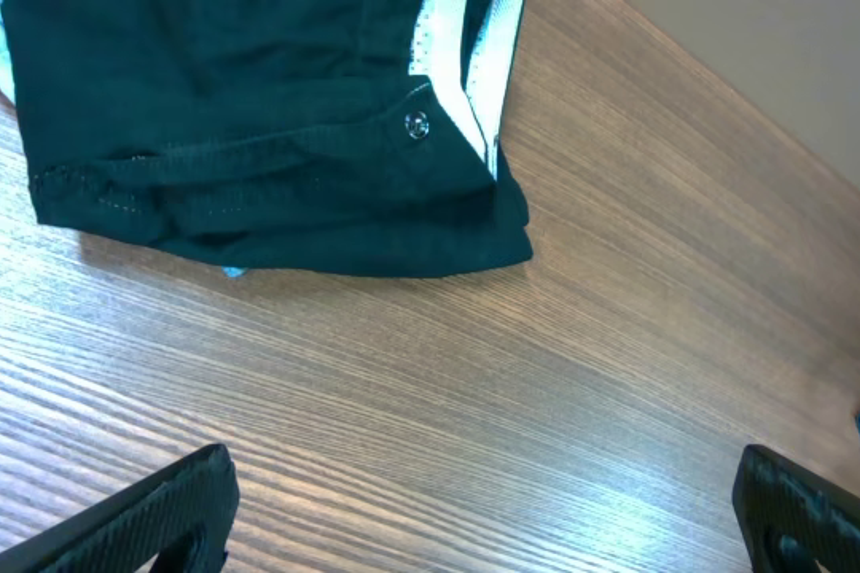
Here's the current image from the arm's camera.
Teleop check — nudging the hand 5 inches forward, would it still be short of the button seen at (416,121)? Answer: yes
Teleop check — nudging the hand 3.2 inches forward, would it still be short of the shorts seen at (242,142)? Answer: yes
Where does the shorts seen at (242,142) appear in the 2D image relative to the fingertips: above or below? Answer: above
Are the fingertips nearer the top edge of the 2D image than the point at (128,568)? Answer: yes
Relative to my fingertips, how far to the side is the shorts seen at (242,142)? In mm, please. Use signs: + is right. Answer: -110
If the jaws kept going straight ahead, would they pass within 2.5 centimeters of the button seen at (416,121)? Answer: no
